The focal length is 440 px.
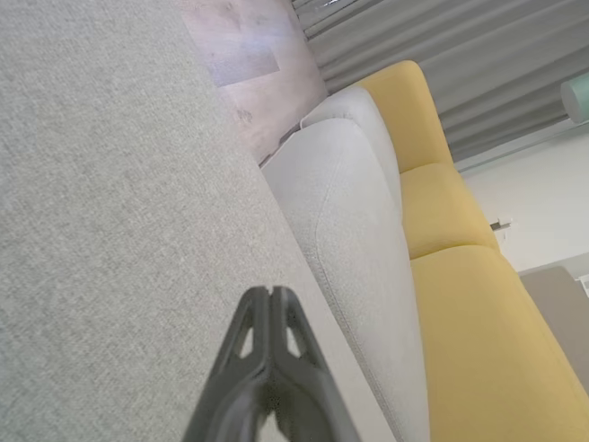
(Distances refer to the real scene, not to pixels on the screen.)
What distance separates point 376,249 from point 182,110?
642 millimetres

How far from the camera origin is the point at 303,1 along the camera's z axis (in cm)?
344.2

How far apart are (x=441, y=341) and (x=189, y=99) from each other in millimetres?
1106

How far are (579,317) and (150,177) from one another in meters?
1.722

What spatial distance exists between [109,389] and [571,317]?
1759 mm

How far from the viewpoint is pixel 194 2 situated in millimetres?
1499

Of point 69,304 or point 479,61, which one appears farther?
point 479,61

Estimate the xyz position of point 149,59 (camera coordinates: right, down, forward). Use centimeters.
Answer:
(-8.8, -9.7, 26.9)

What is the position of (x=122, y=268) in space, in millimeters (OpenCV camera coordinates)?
(-70, 19, 175)

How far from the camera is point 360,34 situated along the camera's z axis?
346.2cm

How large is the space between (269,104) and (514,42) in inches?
91.04

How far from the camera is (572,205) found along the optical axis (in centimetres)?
224.5

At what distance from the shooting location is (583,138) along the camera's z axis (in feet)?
9.838

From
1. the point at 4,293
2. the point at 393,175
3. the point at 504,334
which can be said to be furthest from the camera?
the point at 393,175

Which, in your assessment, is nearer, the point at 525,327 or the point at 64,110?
the point at 64,110

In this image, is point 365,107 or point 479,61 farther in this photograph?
point 479,61

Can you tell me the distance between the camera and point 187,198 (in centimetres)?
24.0

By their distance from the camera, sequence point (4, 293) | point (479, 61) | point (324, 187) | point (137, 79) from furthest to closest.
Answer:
point (479, 61), point (324, 187), point (137, 79), point (4, 293)

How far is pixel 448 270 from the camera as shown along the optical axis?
1562 mm

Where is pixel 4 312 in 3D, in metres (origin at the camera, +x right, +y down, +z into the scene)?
(-0.088, 0.027, 0.124)

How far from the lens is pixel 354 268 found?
692mm

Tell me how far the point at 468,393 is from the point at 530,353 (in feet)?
0.636

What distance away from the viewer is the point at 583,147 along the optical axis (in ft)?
9.376
